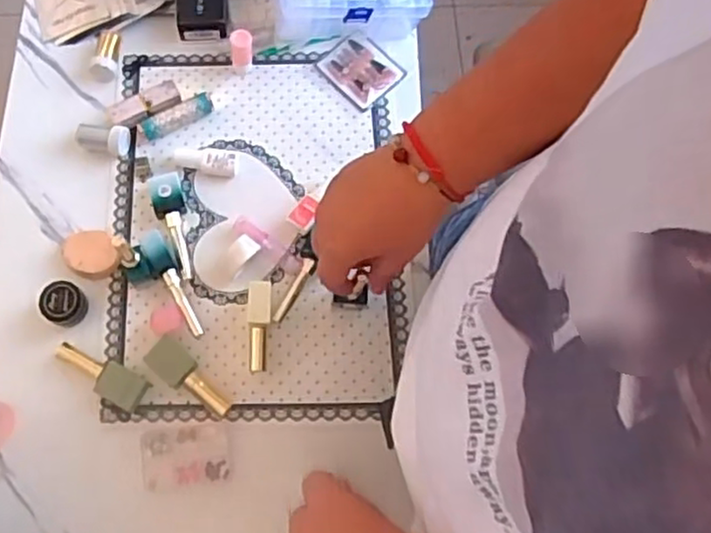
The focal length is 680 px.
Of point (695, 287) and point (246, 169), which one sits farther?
point (246, 169)

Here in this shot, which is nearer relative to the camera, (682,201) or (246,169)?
(682,201)

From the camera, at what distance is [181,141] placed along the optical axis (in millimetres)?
684

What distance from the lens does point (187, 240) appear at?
662mm

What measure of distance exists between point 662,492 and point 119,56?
657mm

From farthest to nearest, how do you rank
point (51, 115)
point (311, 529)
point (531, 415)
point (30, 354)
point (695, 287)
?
point (51, 115) → point (30, 354) → point (311, 529) → point (531, 415) → point (695, 287)

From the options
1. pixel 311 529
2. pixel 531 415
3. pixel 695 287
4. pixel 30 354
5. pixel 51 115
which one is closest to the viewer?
pixel 695 287

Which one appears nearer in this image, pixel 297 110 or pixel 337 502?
pixel 337 502

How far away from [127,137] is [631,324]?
0.547 m

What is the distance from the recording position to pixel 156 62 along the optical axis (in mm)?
705

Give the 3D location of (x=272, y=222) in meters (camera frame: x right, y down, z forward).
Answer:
(-0.085, -0.045, 0.663)

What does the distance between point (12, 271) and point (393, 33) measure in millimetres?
471

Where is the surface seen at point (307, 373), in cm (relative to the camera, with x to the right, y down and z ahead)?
(-4.9, 9.7, 64.2)

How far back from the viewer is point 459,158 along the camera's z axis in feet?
1.525

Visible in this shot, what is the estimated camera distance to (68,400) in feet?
1.950

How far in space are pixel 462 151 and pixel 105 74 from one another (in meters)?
0.425

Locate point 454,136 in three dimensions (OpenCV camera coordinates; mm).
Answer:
(63, -89, 465)

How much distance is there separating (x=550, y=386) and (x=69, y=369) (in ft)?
1.473

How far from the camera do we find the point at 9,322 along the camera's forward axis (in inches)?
23.61

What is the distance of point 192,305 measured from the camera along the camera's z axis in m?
0.636

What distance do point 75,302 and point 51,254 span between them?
0.068 meters

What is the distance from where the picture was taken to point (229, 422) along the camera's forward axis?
62.0 cm

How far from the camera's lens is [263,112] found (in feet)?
2.306
